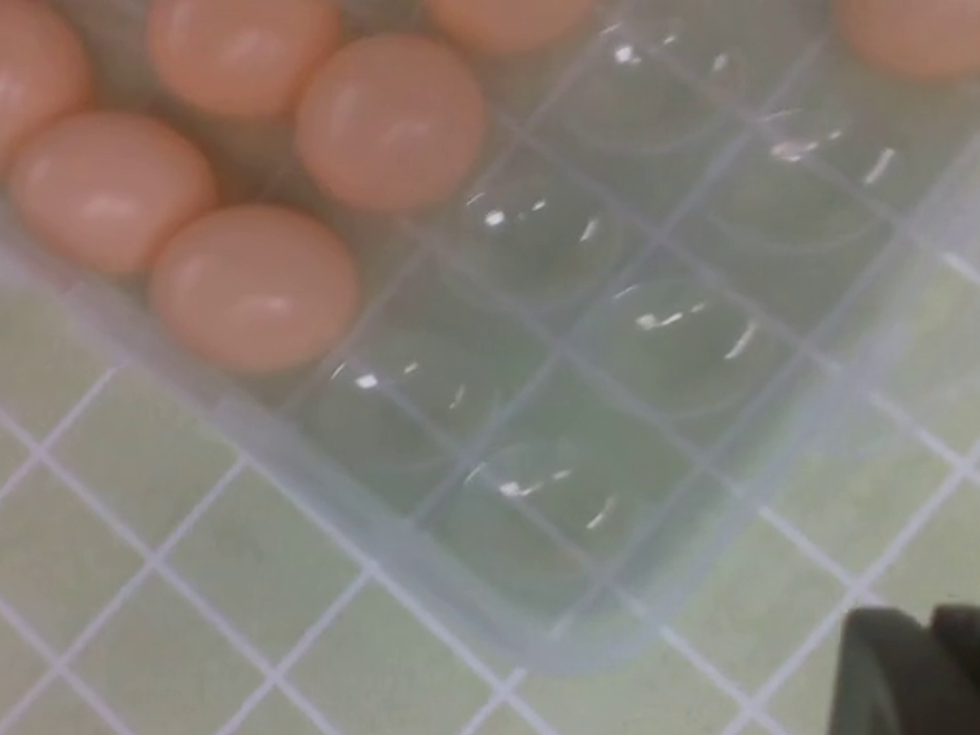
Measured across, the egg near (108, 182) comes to 4.5 centimetres.
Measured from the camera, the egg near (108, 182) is 30.1 centimetres away.
